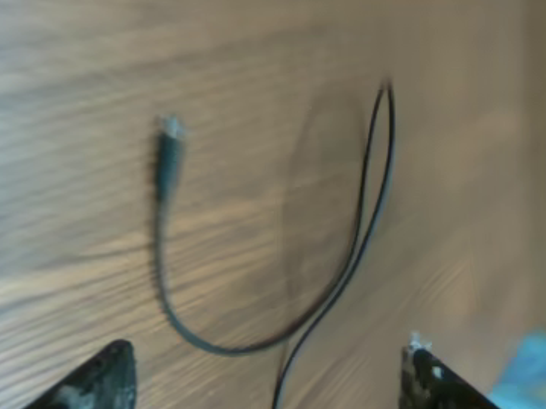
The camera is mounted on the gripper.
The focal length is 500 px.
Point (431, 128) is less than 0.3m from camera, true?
No
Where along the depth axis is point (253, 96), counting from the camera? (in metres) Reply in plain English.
Point (253, 96) appears at a camera distance of 0.34m.
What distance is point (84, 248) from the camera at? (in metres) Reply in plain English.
The picture puts point (84, 248) at a depth of 0.25m.
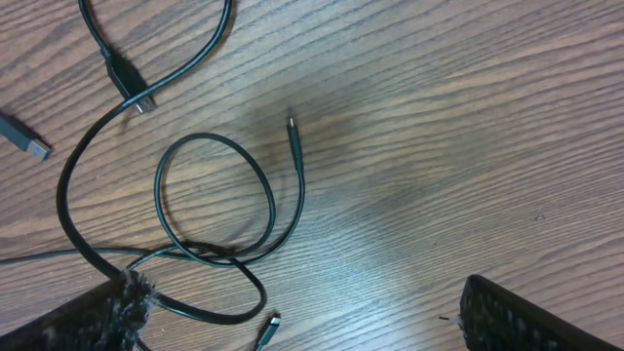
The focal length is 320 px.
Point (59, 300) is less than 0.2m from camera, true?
No
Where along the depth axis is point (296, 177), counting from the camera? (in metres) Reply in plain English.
Point (296, 177) appears at a camera distance of 0.25m.
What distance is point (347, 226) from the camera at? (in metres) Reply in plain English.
The picture puts point (347, 226) at a depth of 0.26m.
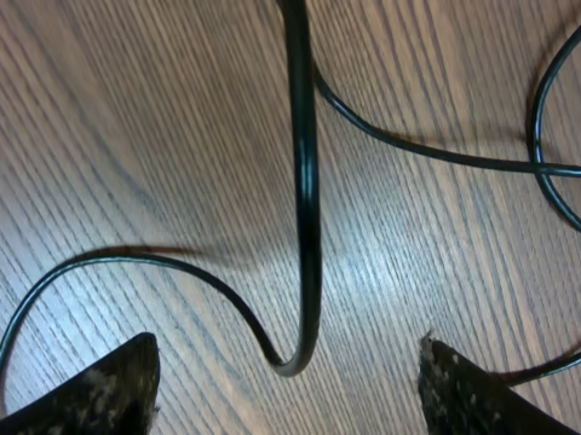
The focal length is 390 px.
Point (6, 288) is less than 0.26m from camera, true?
Yes
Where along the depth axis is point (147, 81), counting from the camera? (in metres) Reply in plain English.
Point (147, 81) appears at a camera distance of 0.18m.
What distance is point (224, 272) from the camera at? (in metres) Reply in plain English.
The picture puts point (224, 272) at a depth of 0.20m.
